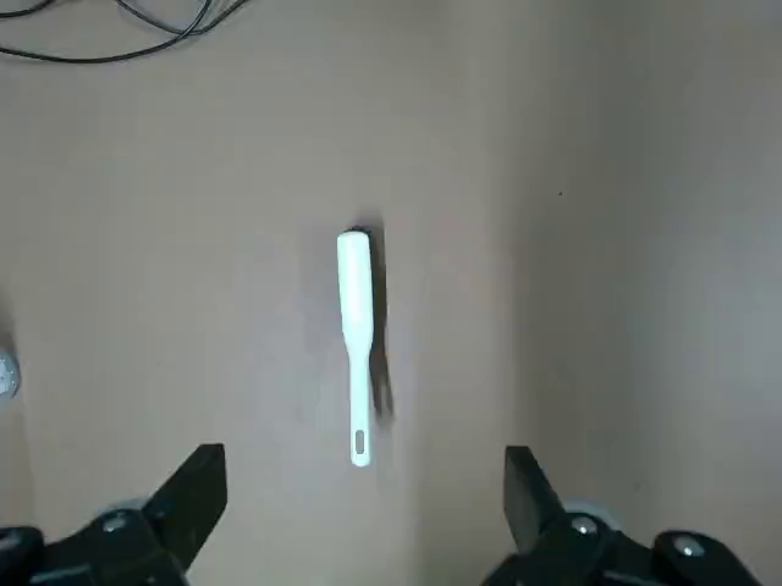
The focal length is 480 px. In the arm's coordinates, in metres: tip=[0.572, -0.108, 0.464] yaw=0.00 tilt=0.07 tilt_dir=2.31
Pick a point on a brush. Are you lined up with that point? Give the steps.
Brush: pixel (356, 342)
Spot straight below the gripper: (411, 313)
Offset right in the image: about -0.064 m
Offset up in the image: about -0.030 m
Image right, in the arm's axes = (cos(yaw), sin(yaw)) = (cos(0.00), sin(0.00)) = (1.000, 0.000)
Image up, in the arm's axes = (-sin(yaw), cos(yaw)) = (0.000, 1.000)
Move = offset right * image right + offset up * image up = -0.064 * (1.000, 0.000) + (-0.030) * (0.000, 1.000) = (-0.064, -0.030) m
New position = tip + move = (0.572, -0.108) + (-0.064, -0.030) = (0.508, -0.138) m
Distance to move = sqrt((-0.064)^2 + (-0.030)^2) = 0.071 m
Lined up (within 0.02 m)? 0.071 >= 0.02, so no
